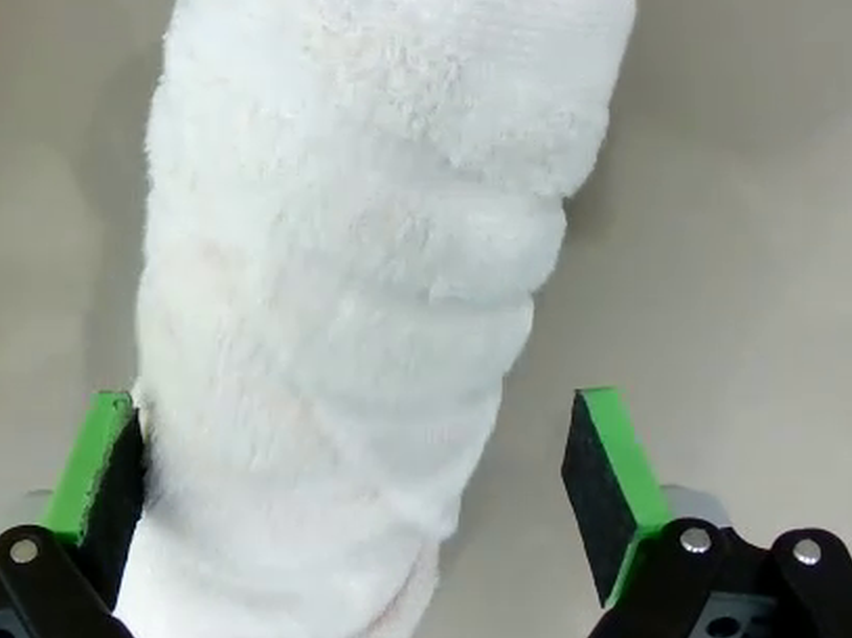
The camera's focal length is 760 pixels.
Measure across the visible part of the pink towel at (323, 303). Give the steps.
Physical size ≈ 6.6 cm
Edges: (145, 259), (520, 353)
Apparent size = √((520 − 145)² + (353 − 259)²) = 387 px
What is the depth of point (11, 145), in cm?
18.7
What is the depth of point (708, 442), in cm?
17.7
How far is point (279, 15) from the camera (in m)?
0.100
